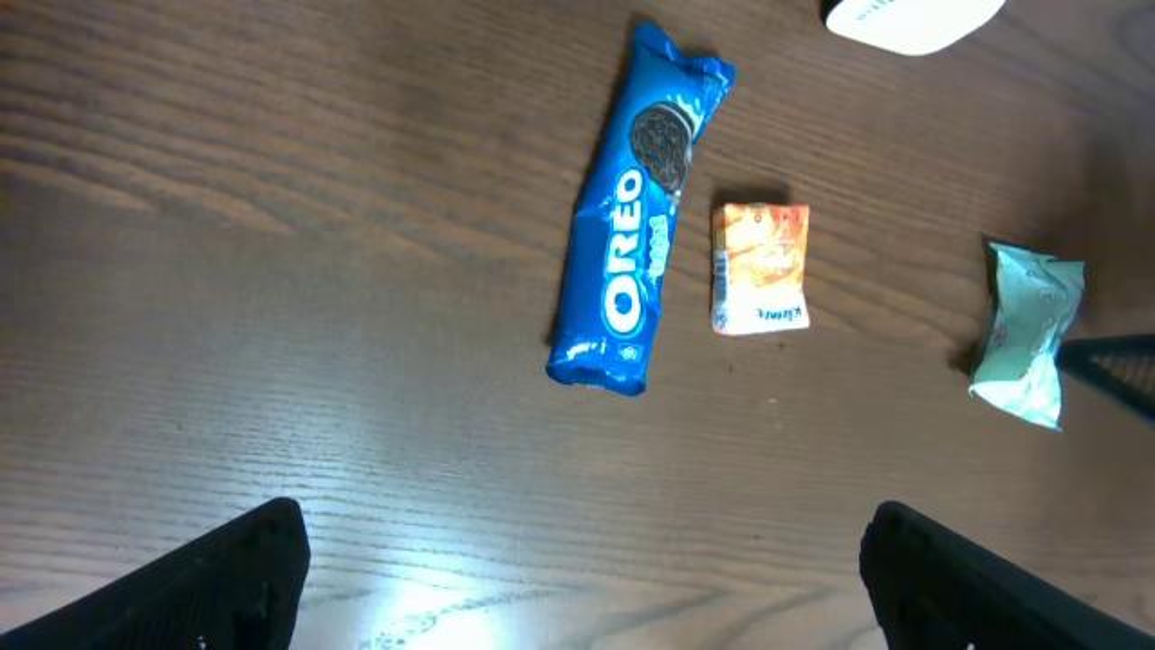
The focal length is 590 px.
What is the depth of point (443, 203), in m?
0.31
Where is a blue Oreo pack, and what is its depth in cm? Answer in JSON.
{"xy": [679, 83], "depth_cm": 31.2}
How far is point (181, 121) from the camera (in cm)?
27.3
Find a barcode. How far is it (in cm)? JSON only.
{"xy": [719, 255], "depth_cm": 33.8}
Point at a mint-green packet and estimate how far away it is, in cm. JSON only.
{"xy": [1040, 280], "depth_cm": 41.5}
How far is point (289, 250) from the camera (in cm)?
29.1
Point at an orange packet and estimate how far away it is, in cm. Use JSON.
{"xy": [760, 232], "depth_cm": 33.1}
